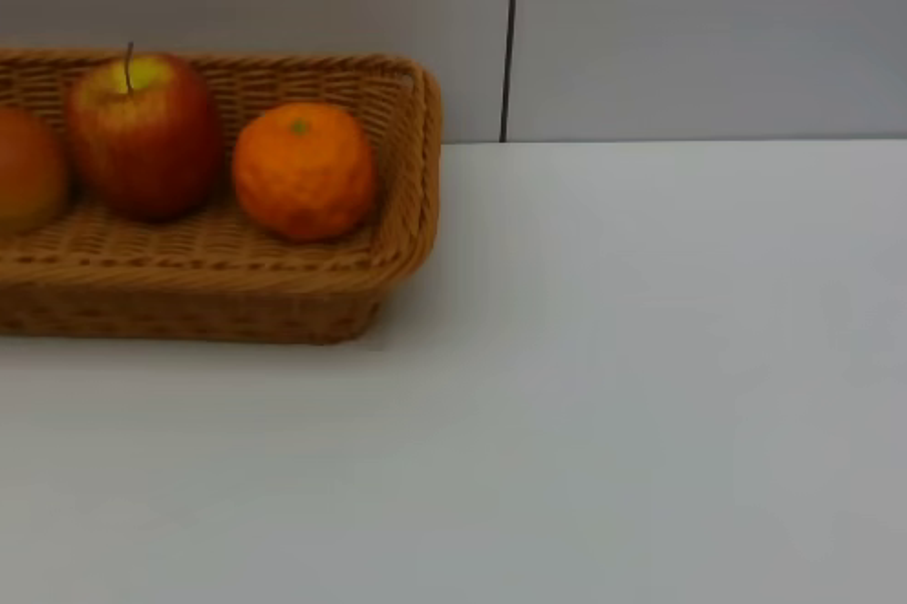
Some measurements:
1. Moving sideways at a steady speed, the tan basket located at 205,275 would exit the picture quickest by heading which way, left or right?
Left
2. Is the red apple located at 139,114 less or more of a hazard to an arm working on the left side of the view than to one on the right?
More
